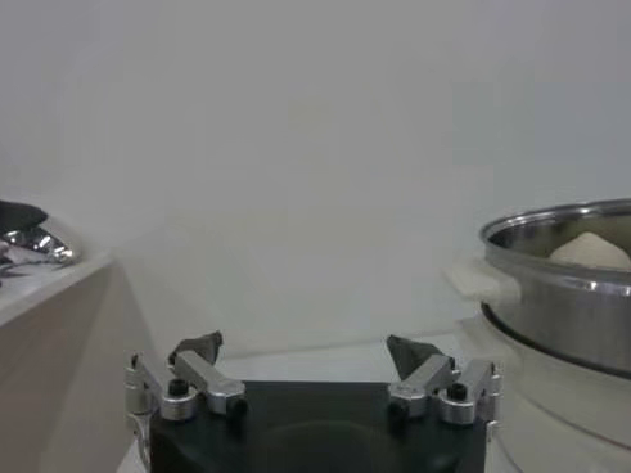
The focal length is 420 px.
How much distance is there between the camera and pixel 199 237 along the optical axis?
0.676 m

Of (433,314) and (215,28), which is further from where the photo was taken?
(433,314)

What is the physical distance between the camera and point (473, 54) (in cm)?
64.3

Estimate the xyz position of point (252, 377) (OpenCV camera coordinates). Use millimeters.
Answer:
(-97, 215, 642)

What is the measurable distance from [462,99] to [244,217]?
14.92 inches

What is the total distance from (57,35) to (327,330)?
2.047ft

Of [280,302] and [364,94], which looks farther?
[280,302]

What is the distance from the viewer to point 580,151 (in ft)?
2.188

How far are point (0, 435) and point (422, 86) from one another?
3.157 ft

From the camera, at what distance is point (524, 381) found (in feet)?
1.209

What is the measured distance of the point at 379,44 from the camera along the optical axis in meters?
0.634

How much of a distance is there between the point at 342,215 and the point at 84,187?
415 millimetres

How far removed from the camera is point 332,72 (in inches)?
25.07

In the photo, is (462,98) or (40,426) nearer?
(462,98)

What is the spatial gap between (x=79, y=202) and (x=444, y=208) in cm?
58.4

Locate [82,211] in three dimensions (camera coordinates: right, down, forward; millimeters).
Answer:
(-377, -41, 660)

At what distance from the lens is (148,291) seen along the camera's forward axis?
693mm

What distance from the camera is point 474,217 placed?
686 millimetres

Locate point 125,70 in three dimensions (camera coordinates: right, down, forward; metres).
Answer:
(-0.289, -0.252, 0.622)

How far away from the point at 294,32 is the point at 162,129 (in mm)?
247

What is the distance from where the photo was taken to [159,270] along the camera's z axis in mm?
685
